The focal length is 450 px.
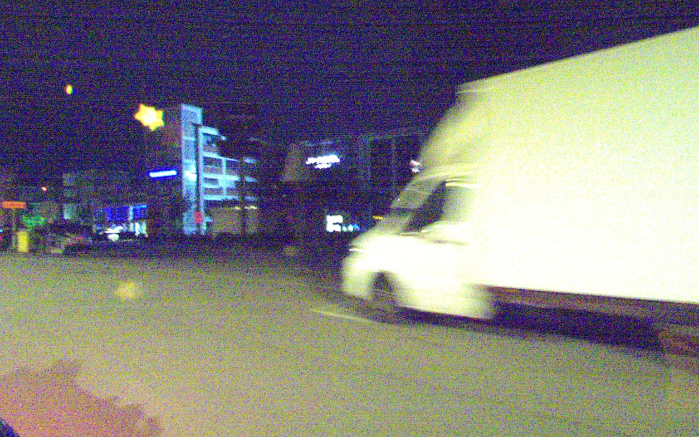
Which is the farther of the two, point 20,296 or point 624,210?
point 20,296

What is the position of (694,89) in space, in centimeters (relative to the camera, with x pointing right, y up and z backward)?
(311, 113, -397)

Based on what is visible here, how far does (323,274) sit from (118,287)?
5.01 metres

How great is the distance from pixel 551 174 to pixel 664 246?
4.08 ft

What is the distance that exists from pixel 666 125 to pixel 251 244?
89.4 feet

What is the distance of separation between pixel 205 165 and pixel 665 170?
3034 inches

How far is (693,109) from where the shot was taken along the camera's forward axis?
398 cm

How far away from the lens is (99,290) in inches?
407

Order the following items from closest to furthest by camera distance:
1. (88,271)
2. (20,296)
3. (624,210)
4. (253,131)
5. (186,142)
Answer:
(624,210), (20,296), (88,271), (253,131), (186,142)

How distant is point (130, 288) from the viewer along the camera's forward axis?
34.6 feet

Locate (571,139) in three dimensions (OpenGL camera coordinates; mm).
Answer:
(2333, 805, -4676)

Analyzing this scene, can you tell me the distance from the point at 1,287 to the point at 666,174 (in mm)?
13419

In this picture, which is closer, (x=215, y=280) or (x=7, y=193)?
(x=215, y=280)

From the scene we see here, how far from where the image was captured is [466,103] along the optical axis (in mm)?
5633

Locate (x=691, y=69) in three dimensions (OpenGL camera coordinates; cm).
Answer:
(309, 131, -397)

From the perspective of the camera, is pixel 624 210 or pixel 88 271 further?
pixel 88 271

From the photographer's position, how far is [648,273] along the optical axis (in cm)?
420

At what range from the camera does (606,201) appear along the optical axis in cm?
446

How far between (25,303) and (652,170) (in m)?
10.1

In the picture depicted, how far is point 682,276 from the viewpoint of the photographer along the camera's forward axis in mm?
4008

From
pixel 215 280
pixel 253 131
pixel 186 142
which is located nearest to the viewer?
pixel 215 280

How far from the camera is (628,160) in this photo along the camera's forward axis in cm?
430

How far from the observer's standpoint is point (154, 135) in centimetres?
7221
